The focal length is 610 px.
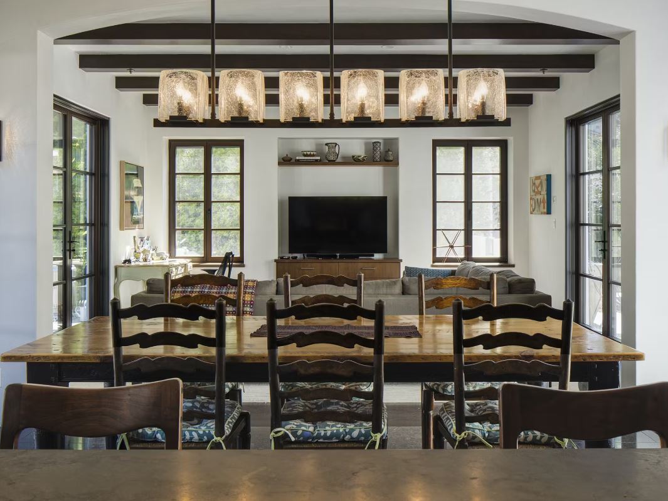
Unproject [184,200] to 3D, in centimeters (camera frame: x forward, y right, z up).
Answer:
(840, -206, 68)

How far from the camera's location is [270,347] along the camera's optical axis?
2179mm

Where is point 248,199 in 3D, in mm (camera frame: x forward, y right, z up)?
(8197, -1158, 684)

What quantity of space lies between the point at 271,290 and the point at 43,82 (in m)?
2.04

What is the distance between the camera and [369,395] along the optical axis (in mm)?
2229

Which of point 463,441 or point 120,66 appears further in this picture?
point 120,66

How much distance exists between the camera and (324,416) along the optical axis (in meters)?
2.14

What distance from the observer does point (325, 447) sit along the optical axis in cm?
217

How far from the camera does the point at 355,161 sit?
8.32 metres

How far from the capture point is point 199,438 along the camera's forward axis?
7.41ft

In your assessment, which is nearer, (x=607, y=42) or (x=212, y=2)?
(x=212, y=2)

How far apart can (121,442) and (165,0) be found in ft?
8.82

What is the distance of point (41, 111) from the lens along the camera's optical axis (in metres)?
3.85

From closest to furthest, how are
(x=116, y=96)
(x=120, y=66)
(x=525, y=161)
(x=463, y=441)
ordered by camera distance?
(x=463, y=441) → (x=120, y=66) → (x=116, y=96) → (x=525, y=161)

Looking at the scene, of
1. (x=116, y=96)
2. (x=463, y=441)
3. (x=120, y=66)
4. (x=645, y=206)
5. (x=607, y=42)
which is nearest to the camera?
(x=463, y=441)

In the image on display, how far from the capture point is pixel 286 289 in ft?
11.4

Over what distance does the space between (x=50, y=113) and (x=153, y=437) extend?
263cm

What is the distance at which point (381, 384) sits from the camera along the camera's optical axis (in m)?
2.20

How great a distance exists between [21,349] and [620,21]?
376 centimetres

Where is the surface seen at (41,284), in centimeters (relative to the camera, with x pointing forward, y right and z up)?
(385, -185, -21)

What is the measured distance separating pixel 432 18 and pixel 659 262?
2.45 m

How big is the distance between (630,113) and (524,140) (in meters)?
4.44
